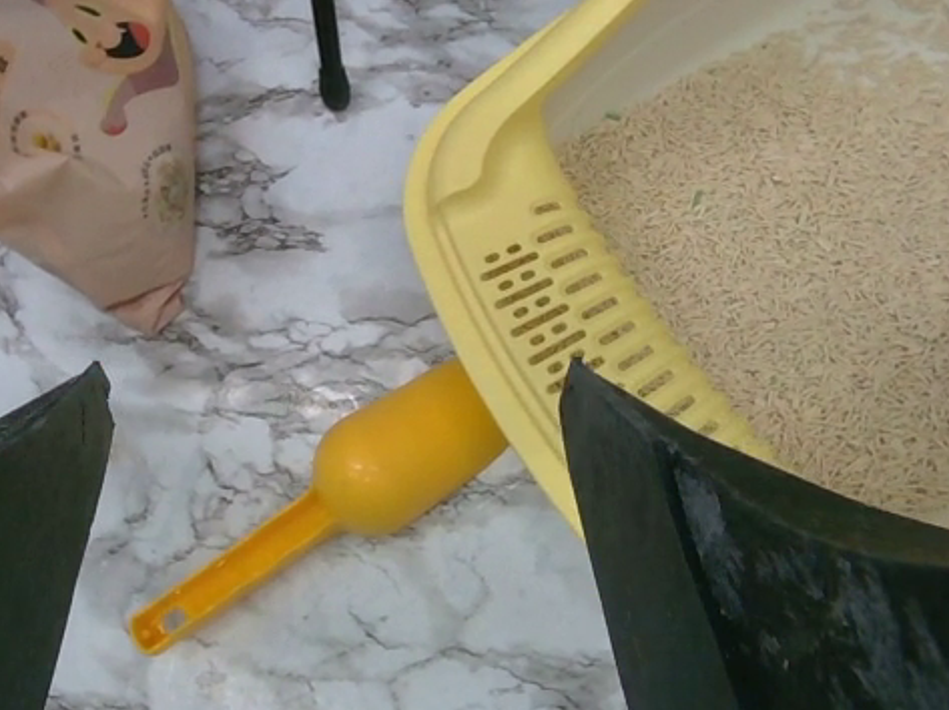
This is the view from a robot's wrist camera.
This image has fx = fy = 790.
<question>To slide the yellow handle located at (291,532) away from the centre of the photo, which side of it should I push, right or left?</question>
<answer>right</answer>
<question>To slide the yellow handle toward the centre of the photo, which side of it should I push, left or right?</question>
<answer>left</answer>
